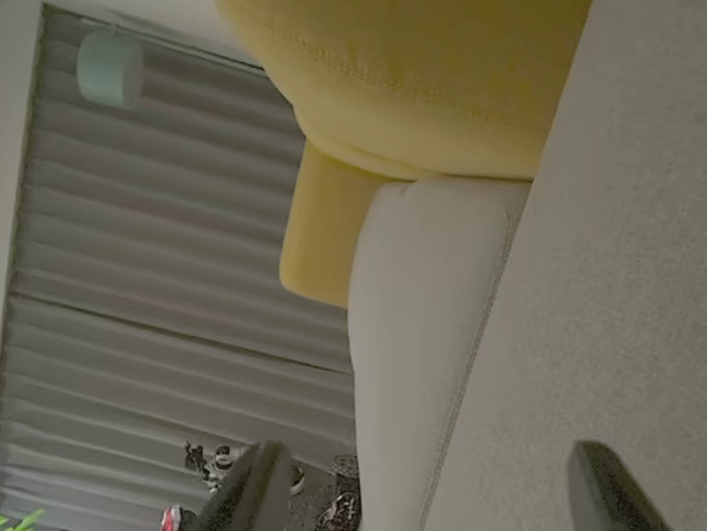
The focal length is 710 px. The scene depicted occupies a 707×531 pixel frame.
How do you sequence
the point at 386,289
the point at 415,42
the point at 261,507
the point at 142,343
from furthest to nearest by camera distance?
the point at 142,343 > the point at 386,289 > the point at 415,42 > the point at 261,507

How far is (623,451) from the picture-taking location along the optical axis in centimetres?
24.8

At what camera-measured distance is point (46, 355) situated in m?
4.006

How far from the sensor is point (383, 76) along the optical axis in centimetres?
64.8

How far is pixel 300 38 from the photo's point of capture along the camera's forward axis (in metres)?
0.648

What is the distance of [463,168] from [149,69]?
3.205m

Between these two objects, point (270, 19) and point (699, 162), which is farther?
point (270, 19)

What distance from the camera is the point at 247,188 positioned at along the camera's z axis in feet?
12.828

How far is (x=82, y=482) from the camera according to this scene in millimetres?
4084

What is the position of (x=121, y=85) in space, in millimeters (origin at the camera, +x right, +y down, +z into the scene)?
(-991, -753, 3356)

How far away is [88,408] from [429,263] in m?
3.537

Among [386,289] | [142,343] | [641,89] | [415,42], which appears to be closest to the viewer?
[641,89]

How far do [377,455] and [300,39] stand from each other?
53.2 cm

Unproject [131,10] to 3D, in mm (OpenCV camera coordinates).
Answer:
(-871, -988, 3135)

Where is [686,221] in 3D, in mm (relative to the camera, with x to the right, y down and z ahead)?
(121, -16, 255)

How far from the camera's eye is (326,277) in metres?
3.102

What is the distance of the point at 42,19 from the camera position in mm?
3832

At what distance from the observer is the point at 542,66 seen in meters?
0.631

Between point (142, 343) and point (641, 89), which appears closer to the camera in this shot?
point (641, 89)

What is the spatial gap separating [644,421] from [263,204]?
3737 millimetres

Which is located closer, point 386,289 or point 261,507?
point 261,507

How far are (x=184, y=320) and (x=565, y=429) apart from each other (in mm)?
3829

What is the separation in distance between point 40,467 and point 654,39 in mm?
4388
